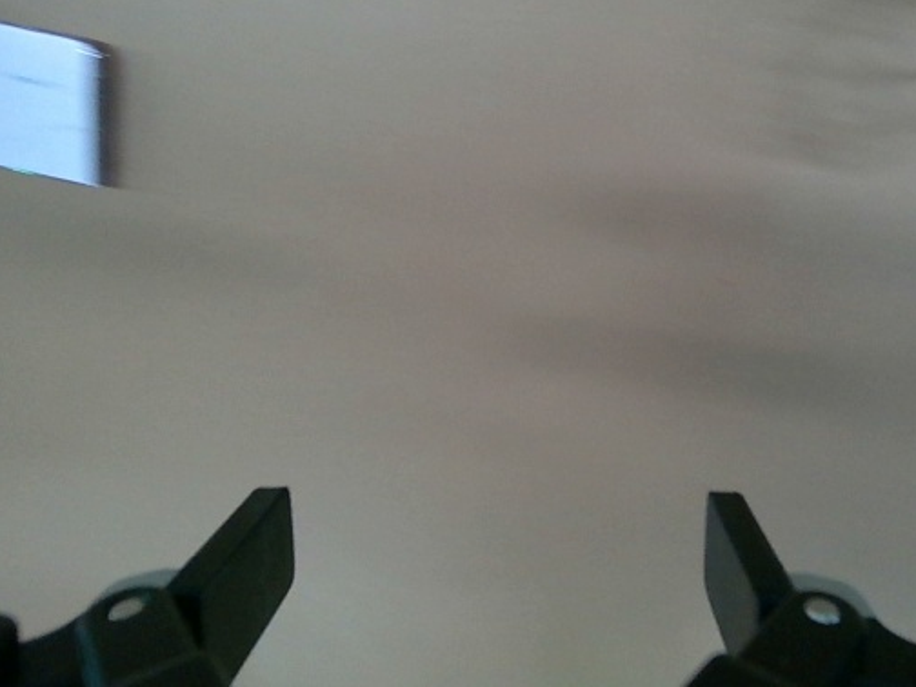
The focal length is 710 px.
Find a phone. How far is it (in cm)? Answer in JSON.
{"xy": [39, 99], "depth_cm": 40.3}
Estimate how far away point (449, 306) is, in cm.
44.9
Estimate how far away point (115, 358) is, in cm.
47.0
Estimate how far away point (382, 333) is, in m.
0.457
